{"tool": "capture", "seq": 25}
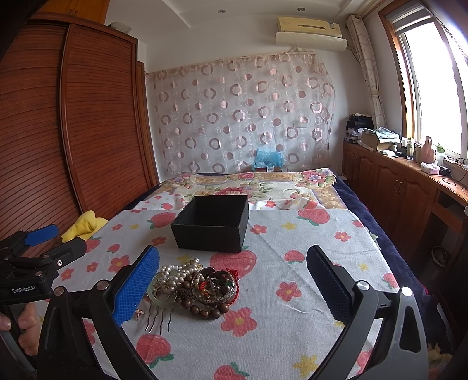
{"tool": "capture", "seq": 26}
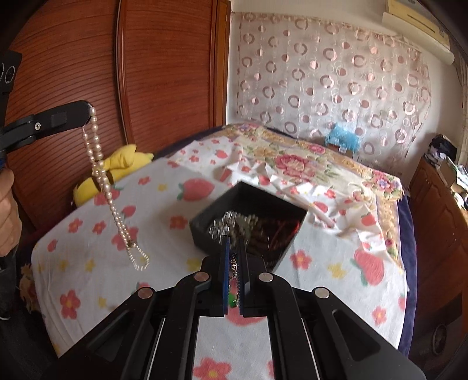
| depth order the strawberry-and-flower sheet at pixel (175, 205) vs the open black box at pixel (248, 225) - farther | the strawberry-and-flower sheet |
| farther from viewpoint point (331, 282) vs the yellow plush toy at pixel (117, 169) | the yellow plush toy at pixel (117, 169) |
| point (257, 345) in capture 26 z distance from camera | 0.161 meters |
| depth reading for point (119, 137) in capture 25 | 1.032 meters |
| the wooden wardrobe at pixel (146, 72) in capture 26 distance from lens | 0.701 meters |
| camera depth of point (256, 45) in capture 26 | 1.509 meters |
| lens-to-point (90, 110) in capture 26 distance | 0.081 meters |
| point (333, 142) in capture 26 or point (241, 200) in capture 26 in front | point (241, 200) in capture 26 |
